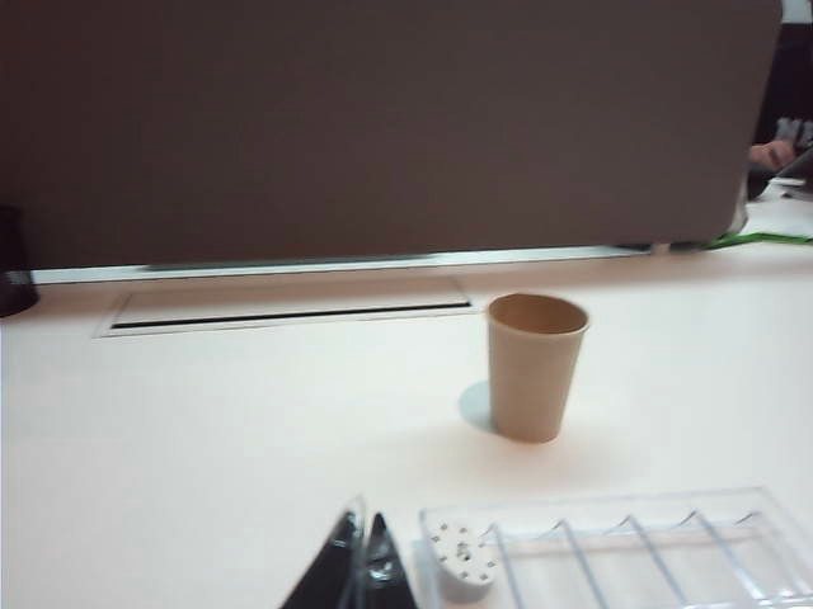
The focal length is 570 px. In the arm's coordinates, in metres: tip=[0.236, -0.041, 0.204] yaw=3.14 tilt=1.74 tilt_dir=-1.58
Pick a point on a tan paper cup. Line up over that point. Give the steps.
Tan paper cup: at (521, 392)
Where the gripper would land: below the picture
Gap right in the picture ≈ 0.076 m
Gap up in the picture ≈ 0.277 m
Picture right, in the arm's axes = (cos(yaw), sin(yaw)) = (cos(3.14), sin(3.14)) = (-1.000, 0.002)
Picture up, in the arm's axes = (-sin(yaw), cos(yaw)) = (-0.002, -1.000)
Move = gap right · picture right + gap up · picture up = 0.076 · (-1.000, 0.002) + 0.277 · (-0.002, -1.000) = (-0.077, -0.277) m
New position = tip + move = (0.236, -0.041) + (-0.077, -0.277) = (0.159, -0.318) m
Distance to move = √((-0.077)² + (-0.277)²) = 0.288 m
Lined up to begin with (within 0.02 m)? 0.288 ≥ 0.02, so no
